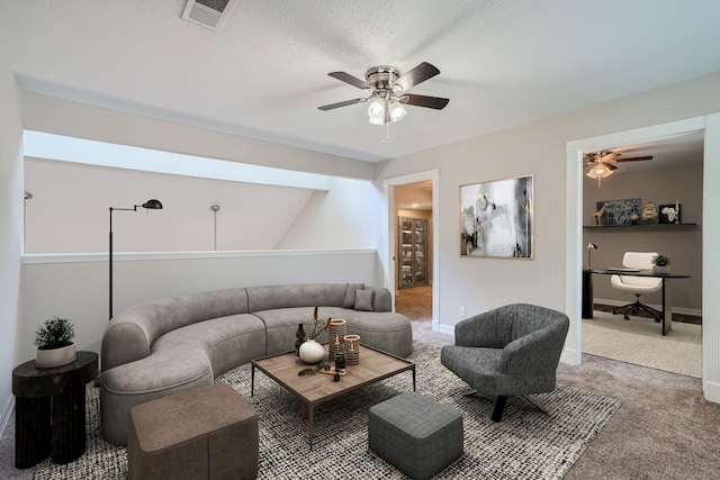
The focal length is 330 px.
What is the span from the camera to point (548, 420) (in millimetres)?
2381

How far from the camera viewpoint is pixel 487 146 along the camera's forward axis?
4234 mm

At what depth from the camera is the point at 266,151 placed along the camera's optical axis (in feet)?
14.6

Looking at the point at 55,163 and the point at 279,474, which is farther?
the point at 55,163

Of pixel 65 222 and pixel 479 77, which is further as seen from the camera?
pixel 65 222

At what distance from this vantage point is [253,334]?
3.46 meters

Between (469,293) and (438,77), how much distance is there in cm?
282

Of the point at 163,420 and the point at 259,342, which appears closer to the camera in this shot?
the point at 163,420

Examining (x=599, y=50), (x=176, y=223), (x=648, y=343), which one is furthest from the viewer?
(x=176, y=223)

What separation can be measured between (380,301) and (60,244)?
492 centimetres

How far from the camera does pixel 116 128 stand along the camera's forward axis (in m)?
3.37

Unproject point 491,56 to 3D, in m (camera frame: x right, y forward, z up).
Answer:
(0.96, 2.42, 1.35)

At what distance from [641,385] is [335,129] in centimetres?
405

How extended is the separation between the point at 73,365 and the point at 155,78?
2251 millimetres

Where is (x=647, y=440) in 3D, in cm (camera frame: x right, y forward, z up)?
(189, 217, -132)

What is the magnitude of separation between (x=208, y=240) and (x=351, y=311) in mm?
3675

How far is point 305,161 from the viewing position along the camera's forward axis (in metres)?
4.84

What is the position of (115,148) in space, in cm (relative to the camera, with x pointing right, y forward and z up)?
(-324, 437, 121)

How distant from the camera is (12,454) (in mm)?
2043

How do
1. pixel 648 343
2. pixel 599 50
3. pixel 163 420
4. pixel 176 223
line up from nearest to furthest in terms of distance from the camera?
pixel 163 420 → pixel 599 50 → pixel 648 343 → pixel 176 223

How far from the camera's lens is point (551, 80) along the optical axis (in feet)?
9.21

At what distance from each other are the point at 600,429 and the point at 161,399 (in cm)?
289

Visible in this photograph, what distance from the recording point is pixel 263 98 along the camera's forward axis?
315 cm
